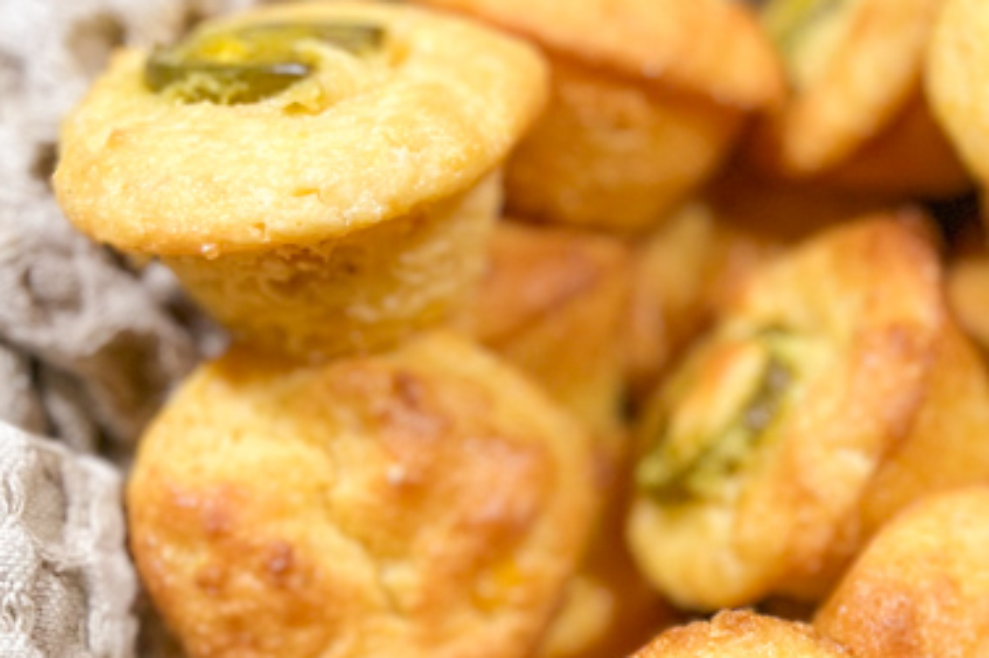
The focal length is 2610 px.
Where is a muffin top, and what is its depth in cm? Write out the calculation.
Location: (295, 127)
Edges: (53, 174), (546, 74)
Apparent span = √((546 - 53)² + (174 - 74)²) = 503 px
Physical span ≈ 4.9 cm
Distance = focal length × physical span / apparent span = 2610 × 4.9 / 503 = 25.4 cm
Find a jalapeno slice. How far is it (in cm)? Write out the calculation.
Location: (253, 58)
Edges: (142, 82), (381, 32)
Apparent span = √((381 - 142)² + (82 - 32)²) = 244 px
Physical span ≈ 2.4 cm
Distance = focal length × physical span / apparent span = 2610 × 2.4 / 244 = 25.7 cm
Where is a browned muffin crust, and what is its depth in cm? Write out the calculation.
Location: (358, 528)
Edges: (132, 549), (588, 507)
Apparent span = √((588 - 132)² + (549 - 507)²) = 458 px
Physical span ≈ 4.8 cm
Distance = focal length × physical span / apparent span = 2610 × 4.8 / 458 = 27.4 cm
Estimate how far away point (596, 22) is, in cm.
27.9
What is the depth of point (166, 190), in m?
0.25
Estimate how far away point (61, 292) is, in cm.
27.0
